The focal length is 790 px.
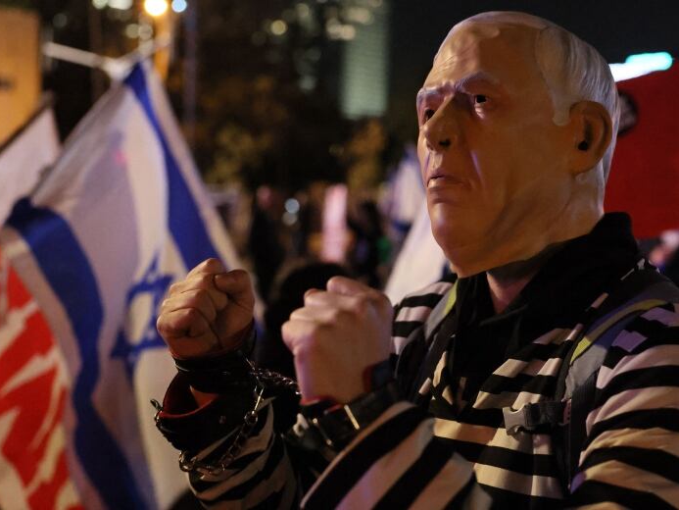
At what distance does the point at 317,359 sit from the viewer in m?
1.18

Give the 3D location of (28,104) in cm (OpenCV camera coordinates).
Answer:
(-438, -212, 1101)

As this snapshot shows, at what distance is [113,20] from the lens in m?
14.6

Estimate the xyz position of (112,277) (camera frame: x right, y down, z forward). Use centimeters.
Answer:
(-103, 10, 356)

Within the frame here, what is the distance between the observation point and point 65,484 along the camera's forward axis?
11.0 ft

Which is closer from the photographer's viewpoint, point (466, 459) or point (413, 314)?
point (466, 459)

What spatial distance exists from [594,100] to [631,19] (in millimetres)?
1012

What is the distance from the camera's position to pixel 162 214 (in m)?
3.88

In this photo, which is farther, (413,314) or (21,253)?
(21,253)

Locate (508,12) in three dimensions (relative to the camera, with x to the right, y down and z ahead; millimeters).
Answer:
(332, -478, 1557)

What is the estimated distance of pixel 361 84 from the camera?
35.3 m

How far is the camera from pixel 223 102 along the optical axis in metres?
27.7

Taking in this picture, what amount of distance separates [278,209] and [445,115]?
40.4ft

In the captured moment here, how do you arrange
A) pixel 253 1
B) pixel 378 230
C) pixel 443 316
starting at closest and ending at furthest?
pixel 443 316, pixel 378 230, pixel 253 1

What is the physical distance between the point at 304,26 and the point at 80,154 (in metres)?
26.4

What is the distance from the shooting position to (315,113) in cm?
3125

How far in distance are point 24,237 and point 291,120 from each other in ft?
90.3

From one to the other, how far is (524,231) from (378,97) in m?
36.1

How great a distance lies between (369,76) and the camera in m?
36.0

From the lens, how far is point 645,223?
313cm

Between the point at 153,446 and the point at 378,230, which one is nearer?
the point at 153,446

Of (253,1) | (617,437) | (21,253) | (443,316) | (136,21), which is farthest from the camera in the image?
(253,1)

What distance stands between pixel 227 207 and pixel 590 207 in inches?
804
